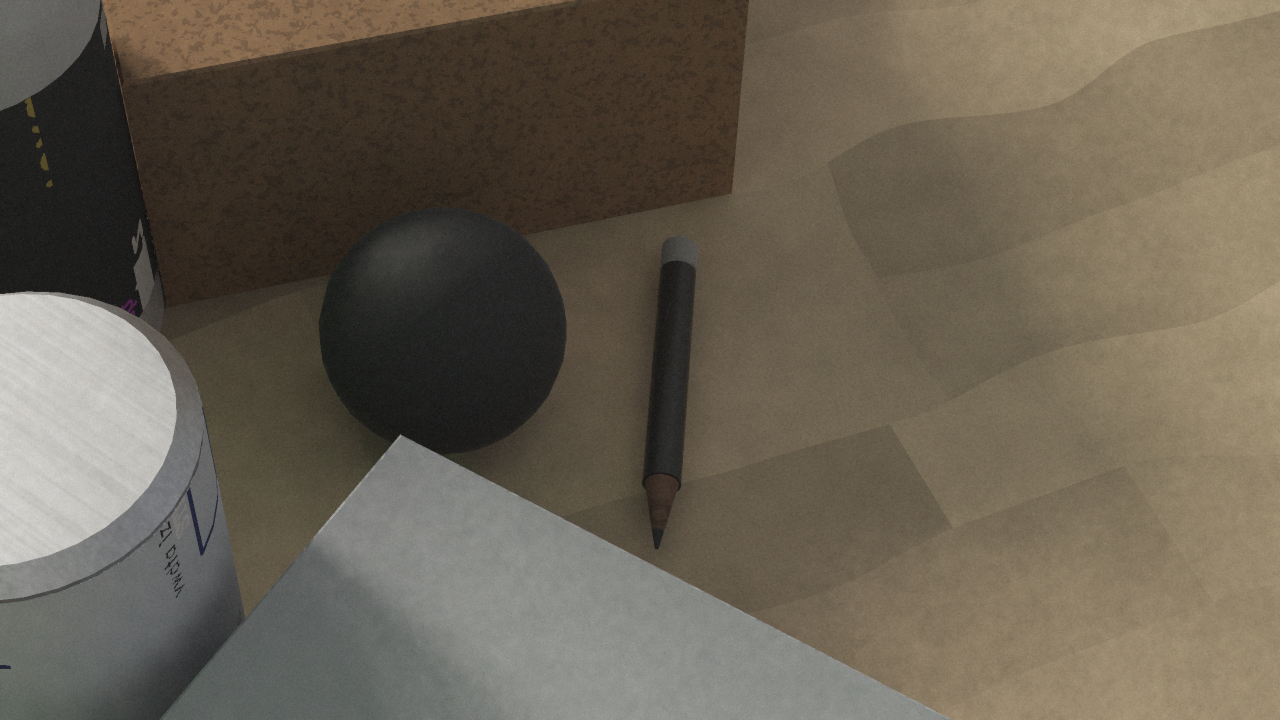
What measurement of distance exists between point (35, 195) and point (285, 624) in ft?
0.440

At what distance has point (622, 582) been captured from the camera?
0.404 metres

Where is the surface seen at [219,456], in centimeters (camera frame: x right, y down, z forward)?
(-9.9, 2.3, 52.9)

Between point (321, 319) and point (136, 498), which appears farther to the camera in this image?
point (321, 319)

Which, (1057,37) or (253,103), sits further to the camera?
(1057,37)

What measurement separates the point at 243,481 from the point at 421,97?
0.099 metres

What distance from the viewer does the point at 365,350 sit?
49.5cm

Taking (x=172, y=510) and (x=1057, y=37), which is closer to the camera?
(x=172, y=510)

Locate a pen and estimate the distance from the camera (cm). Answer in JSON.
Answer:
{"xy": [669, 380], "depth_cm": 53.6}

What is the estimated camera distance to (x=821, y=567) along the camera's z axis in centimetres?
51.5

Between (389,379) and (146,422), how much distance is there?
0.378ft

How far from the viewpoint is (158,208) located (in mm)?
529

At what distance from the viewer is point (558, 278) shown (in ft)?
1.860

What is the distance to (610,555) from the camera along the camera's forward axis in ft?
1.339

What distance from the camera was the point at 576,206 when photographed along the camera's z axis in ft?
1.876

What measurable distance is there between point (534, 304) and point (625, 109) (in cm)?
7.2

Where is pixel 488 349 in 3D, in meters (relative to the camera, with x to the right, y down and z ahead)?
(-0.033, -0.002, 0.493)

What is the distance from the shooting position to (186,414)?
386 millimetres
